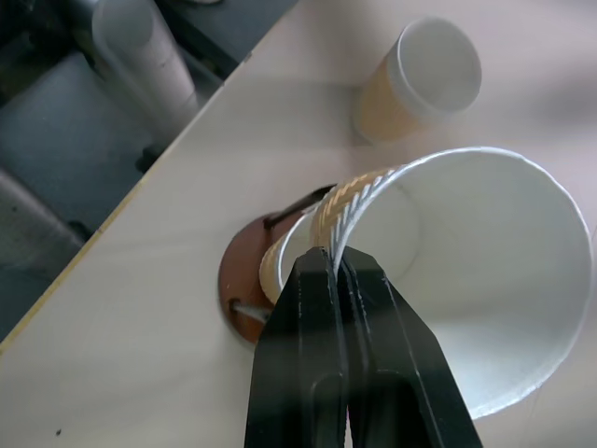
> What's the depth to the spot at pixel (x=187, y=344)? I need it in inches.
Somewhere near 10.0 in.
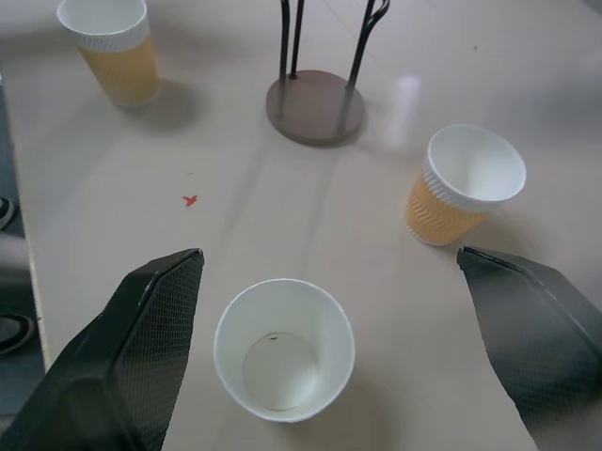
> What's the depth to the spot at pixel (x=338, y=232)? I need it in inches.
Somewhere near 12.7 in.
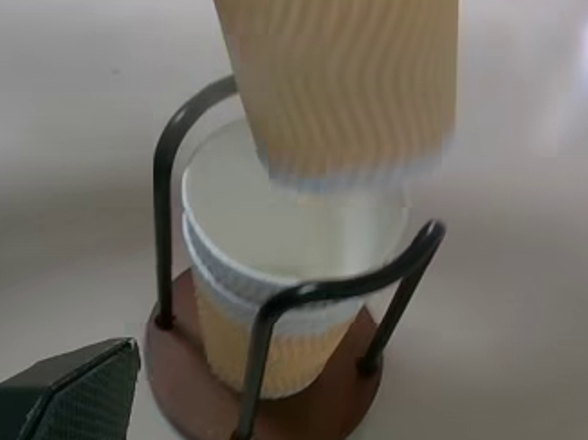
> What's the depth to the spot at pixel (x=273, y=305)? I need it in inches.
Somewhere near 7.9 in.
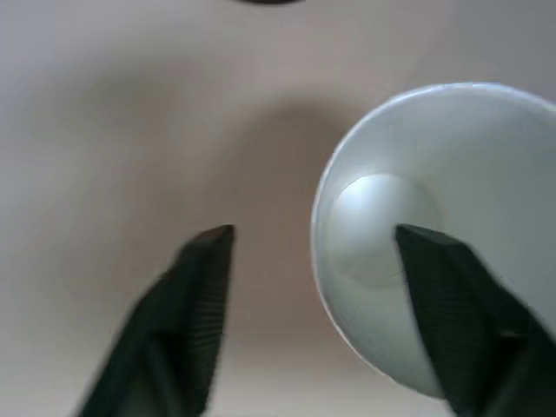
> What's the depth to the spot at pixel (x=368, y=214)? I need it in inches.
Somewhere near 6.3 in.
